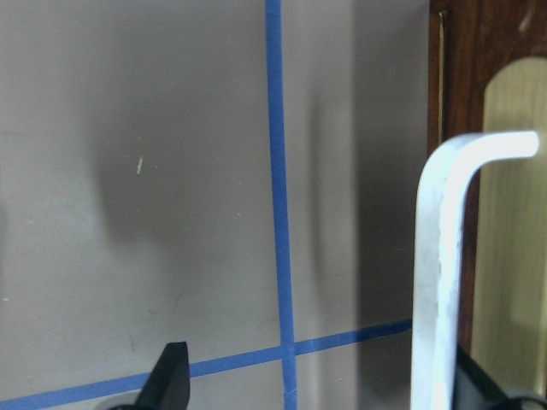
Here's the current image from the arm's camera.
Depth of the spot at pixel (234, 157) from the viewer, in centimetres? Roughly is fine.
25
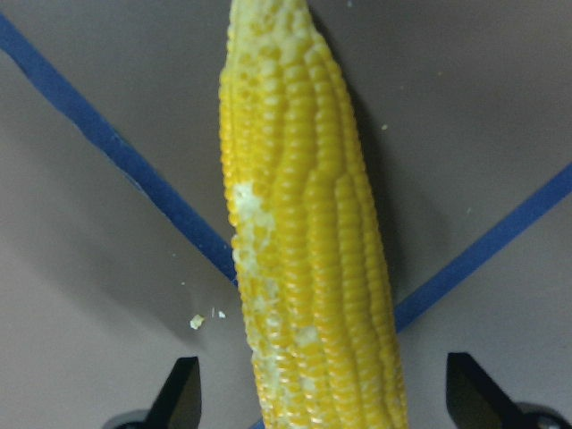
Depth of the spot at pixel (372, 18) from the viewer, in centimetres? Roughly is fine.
15
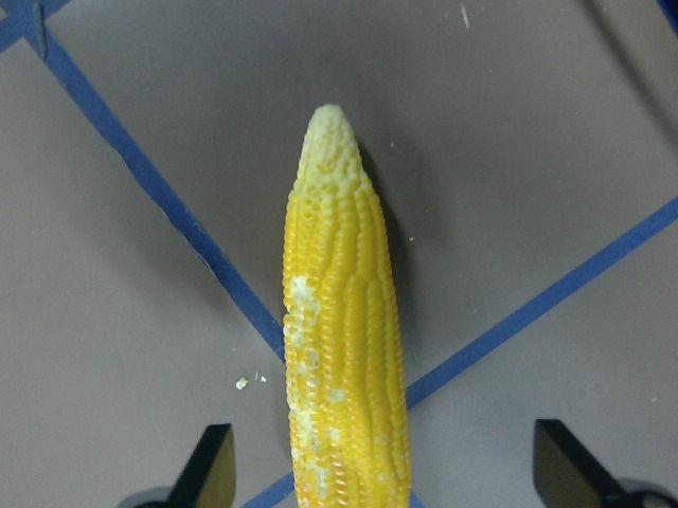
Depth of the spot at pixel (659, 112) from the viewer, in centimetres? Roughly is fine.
23
